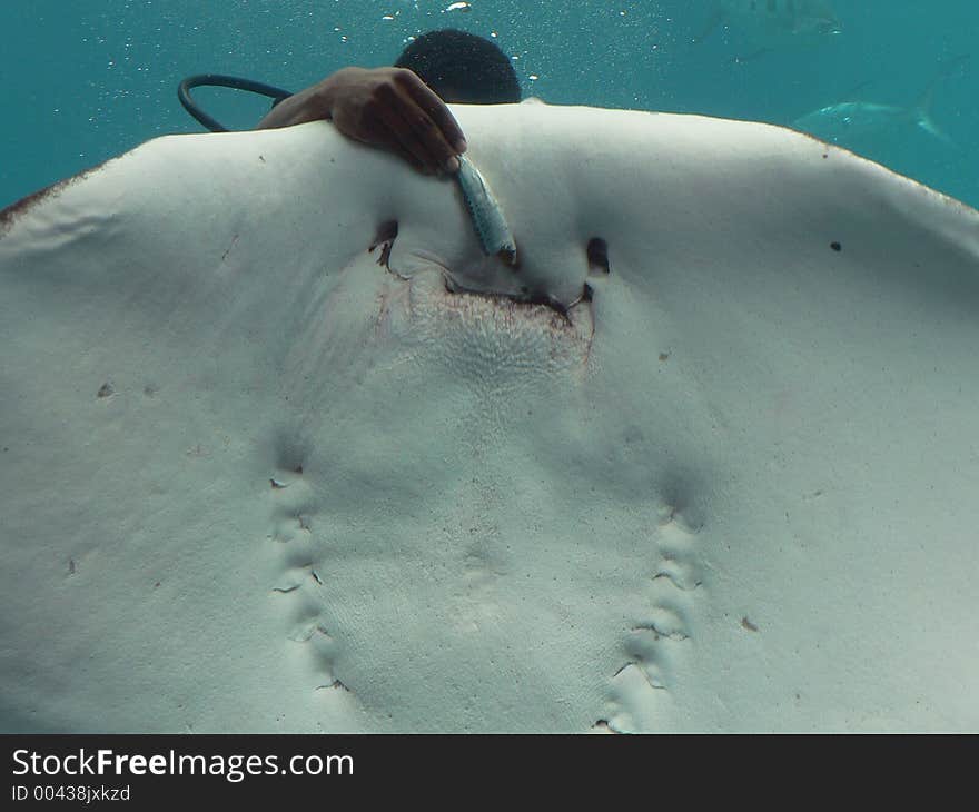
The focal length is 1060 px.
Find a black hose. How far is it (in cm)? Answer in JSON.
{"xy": [223, 83], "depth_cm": 136.8}
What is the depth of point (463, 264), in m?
0.67
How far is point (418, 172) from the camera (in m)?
0.66
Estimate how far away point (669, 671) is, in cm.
69.9
